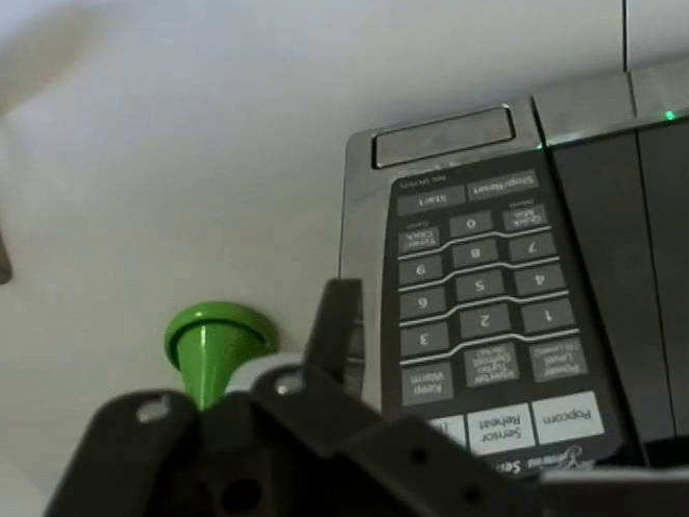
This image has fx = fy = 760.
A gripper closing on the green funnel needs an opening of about 0.06 meters.
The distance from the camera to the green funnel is 0.46 meters.
